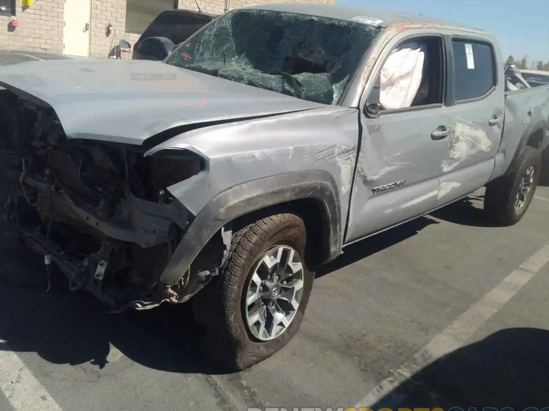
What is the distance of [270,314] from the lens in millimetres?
3157

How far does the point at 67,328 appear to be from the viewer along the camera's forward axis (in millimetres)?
3185

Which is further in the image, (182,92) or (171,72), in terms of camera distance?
(171,72)

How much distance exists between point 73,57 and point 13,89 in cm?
1827

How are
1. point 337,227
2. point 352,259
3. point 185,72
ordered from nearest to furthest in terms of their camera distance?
1. point 337,227
2. point 185,72
3. point 352,259

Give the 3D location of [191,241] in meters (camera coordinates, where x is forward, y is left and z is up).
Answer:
(2.40, 0.38, -0.17)

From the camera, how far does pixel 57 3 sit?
18570 mm

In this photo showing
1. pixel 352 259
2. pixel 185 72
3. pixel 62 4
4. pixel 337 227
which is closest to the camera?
pixel 337 227

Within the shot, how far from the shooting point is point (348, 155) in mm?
3279

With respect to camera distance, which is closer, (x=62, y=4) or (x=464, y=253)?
(x=464, y=253)

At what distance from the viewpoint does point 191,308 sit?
117 inches

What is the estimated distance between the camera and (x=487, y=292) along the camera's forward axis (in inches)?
181

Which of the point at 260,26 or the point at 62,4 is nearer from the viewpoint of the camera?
the point at 260,26

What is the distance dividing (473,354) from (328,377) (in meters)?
1.12

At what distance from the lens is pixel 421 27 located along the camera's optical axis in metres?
4.06

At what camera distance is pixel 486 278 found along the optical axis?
4.90 metres

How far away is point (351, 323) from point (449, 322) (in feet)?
2.60

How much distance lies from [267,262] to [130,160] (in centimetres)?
94

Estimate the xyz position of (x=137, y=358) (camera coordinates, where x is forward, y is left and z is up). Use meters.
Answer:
(3.04, 0.79, -0.88)

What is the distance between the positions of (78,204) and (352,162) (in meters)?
1.64

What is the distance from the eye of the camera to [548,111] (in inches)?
253

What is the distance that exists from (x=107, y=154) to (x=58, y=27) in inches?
741

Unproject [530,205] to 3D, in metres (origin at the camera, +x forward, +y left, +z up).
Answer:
(7.62, -3.62, 0.01)
